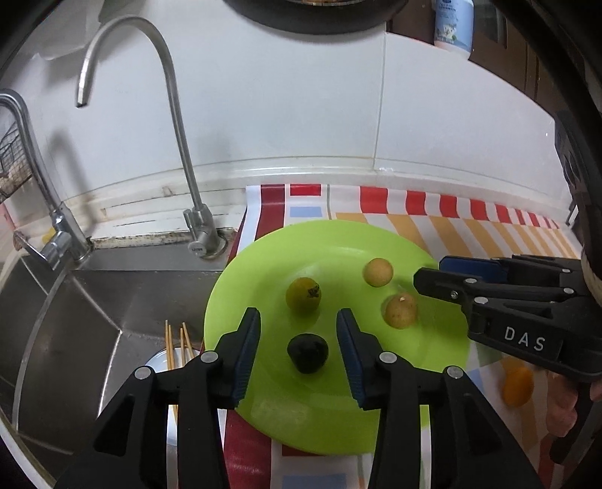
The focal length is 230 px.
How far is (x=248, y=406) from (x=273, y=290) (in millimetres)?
103

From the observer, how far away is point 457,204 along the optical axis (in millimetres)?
308

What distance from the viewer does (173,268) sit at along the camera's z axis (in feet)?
0.844

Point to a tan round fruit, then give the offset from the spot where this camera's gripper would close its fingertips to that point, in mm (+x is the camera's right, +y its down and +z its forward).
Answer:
(377, 272), offset (70, -20, 64)

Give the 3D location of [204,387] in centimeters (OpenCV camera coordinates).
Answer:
(-3.1, 4.3, 6.2)

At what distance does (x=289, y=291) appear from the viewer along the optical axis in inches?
6.99

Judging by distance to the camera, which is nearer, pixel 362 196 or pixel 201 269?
pixel 201 269

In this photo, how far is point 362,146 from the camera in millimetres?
282

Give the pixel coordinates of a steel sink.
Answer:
(75, 320)

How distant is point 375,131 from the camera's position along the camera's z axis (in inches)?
10.44

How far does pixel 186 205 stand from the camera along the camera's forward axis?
316 millimetres

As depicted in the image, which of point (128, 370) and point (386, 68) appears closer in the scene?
point (128, 370)

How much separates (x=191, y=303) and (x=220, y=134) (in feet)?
0.706

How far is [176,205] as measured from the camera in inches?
12.40

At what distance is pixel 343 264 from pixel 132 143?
1.137ft

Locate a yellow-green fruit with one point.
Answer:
(303,293)

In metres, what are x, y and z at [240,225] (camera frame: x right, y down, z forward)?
(-0.073, -0.039, 0.287)

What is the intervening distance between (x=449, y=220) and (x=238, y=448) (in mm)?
372

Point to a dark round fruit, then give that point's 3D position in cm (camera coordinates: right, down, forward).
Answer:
[307,354], at (0.6, 6.1, 13.5)

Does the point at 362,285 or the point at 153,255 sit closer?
the point at 362,285

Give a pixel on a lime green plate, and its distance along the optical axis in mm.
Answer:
(339,248), 236 mm

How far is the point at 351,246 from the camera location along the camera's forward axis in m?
0.236
